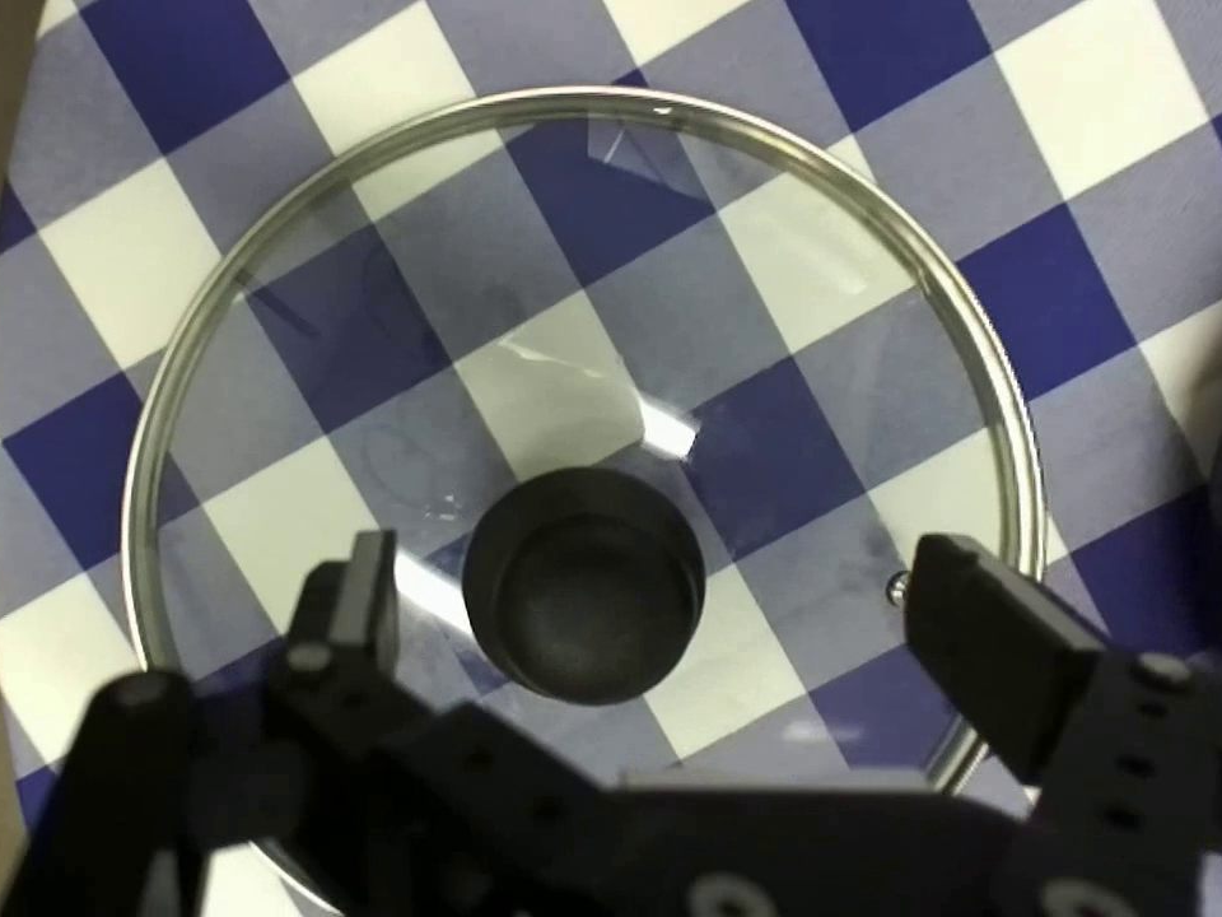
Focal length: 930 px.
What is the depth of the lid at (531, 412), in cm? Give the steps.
Real span ≈ 24.0 cm
Edge pixels: (178, 332), (1040, 529)
Span in pixels = √((1040 − 178)² + (529 − 332)²) = 884 px
Depth = focal length × real span ÷ span in pixels = 930 × 24.0 ÷ 884 = 25.2 cm
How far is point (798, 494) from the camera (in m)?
0.260
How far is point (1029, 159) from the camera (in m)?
0.247
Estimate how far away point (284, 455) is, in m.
0.264
